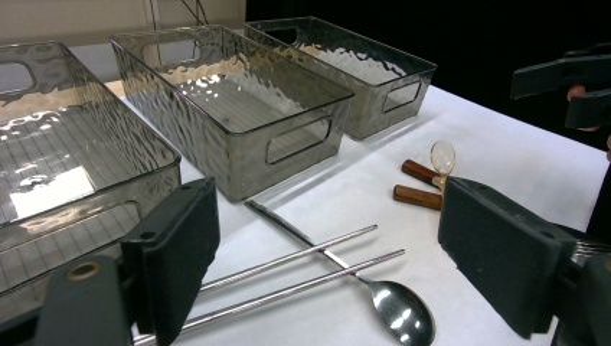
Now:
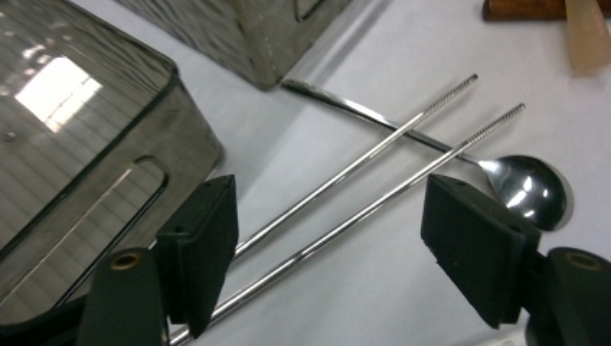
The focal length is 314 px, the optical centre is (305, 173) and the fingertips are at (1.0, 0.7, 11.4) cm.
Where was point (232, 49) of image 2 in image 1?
[219, 169]
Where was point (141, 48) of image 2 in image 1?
[164, 144]
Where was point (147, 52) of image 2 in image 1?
[166, 147]
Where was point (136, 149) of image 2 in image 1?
[129, 195]
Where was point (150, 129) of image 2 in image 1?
[145, 187]
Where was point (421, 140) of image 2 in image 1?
[332, 259]
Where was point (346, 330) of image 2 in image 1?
out of view
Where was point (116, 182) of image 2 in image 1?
[101, 212]
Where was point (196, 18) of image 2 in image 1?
[204, 145]
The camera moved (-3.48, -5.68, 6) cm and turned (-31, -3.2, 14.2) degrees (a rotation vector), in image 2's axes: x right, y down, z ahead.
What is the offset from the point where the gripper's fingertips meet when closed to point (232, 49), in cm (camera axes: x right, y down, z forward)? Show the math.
Same point in image 1: (219, 169)
Lens distortion: small
With the camera's turn undone = (219, 169) rotated by (31, 3.2, -14.2) degrees = (205, 7)
Parallax in y = 7 − 49 = -42 px
Pixels from centre = 7 − 173 = -166 px
Depth = (focal length × move down − pixels from centre × move ahead) / parallax = (314 × (-5.68) − (-166) × 6) / (-42) = (-1783.52 − (-996)) / (-42) = -787.52 / (-42) = 18.8 cm
Right of the camera = (x − centre x) × depth / focal length = (232 − 305) × 18.8 / 314 = -4.4 cm
Down from the camera = (y − centre y) × depth / focal length = (49 − 173) × 18.8 / 314 = -7.4 cm
From the fingertips = (right, down, depth) − fingertips = (-4.4, -7.4, 18.8) − (1.0, 0.7, 11.4) = (-5.4, -8.1, 7.4) cm
Between the fingers? no
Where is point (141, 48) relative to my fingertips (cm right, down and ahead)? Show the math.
Same point in image 1: (164, 144)
Lens distortion: small
With the camera's turn undone = (164, 144) rotated by (31, 3.2, -14.2) degrees = (134, -7)
Parallax in y = -7 − 48 = -55 px
Pixels from centre = -7 − 173 = -180 px
Depth = (focal length × move down − pixels from centre × move ahead) / parallax = (314 × (-5.68) − (-180) × 6) / (-55) = (-1783.52 − (-1080)) / (-55) = -703.52 / (-55) = 12.8 cm
Right of the camera = (x − centre x) × depth / focal length = (141 − 305) × 12.8 / 314 = -6.7 cm
Down from the camera = (y − centre y) × depth / focal length = (48 − 173) × 12.8 / 314 = -5.1 cm
From the fingertips = (right, down, depth) − fingertips = (-6.7, -5.1, 12.8) − (1.0, 0.7, 11.4) = (-7.7, -5.8, 1.4) cm
Between the fingers? no
